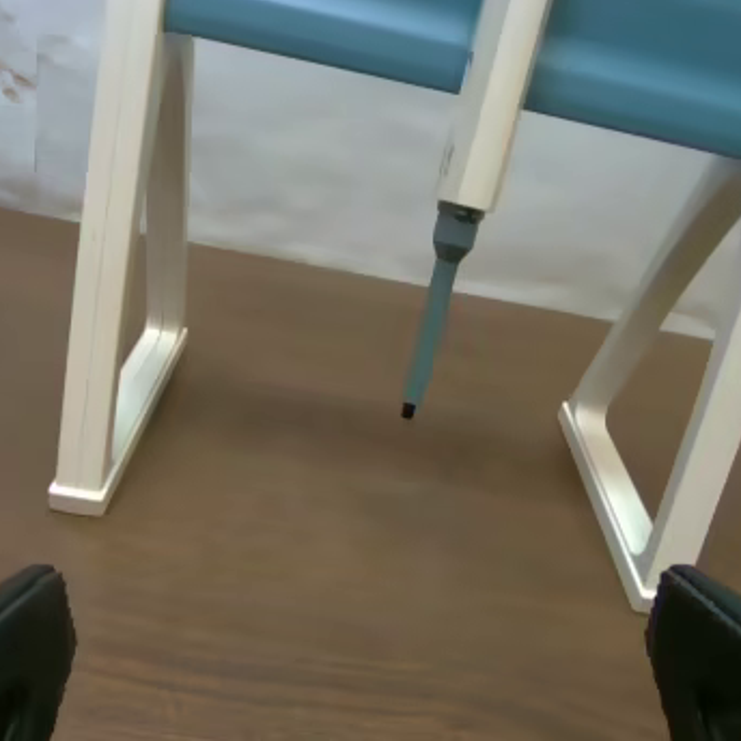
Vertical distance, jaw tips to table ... 18 cm
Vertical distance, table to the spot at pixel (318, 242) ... 2 cm
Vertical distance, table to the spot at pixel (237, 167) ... 7 cm
